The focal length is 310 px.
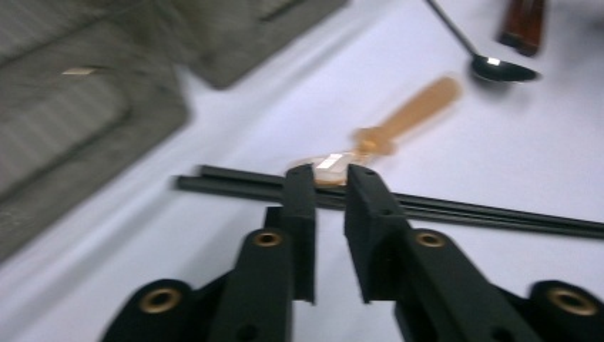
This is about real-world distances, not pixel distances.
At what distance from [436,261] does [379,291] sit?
0.022 metres

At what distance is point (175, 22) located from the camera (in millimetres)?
167

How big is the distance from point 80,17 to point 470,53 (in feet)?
0.917

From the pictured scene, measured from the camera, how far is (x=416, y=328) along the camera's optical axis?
65 mm

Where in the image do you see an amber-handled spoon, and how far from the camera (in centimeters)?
(416, 109), 18.8 centimeters

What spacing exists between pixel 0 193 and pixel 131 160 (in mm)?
62

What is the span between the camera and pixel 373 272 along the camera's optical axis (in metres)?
0.079

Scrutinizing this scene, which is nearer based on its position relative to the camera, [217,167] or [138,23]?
[138,23]

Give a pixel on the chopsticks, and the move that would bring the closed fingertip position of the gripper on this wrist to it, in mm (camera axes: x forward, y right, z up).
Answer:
(486, 214), offset (53, 90, -16)

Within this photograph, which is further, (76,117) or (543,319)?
(76,117)

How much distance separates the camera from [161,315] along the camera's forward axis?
0.177 ft

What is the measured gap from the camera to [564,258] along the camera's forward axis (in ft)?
0.525

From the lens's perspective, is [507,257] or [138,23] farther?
[507,257]

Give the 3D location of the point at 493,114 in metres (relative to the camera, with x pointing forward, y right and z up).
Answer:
(0.207, 0.129, 0.038)

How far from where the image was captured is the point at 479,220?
16.4 cm

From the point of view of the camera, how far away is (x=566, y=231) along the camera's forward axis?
0.164 metres

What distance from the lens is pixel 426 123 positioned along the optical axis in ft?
0.652

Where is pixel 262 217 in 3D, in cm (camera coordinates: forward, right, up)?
(15.8, -2.0, -2.4)

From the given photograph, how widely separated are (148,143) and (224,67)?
6.2 centimetres
